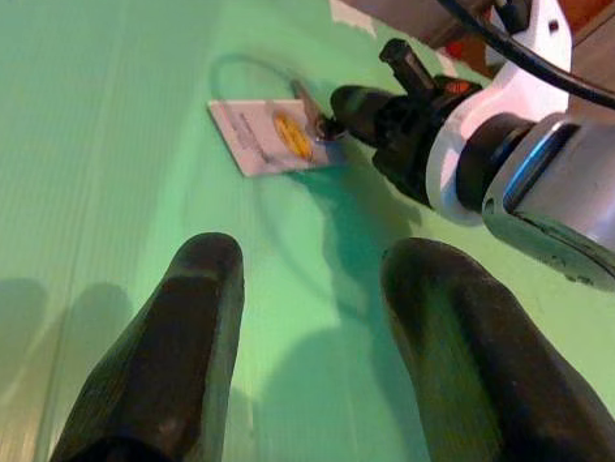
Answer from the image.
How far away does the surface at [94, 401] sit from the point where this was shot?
6.1 cm
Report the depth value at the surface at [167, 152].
24.1 cm
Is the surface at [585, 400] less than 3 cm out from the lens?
no
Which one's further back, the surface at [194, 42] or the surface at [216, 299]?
the surface at [194, 42]
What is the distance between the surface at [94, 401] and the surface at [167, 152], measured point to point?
19.2 cm
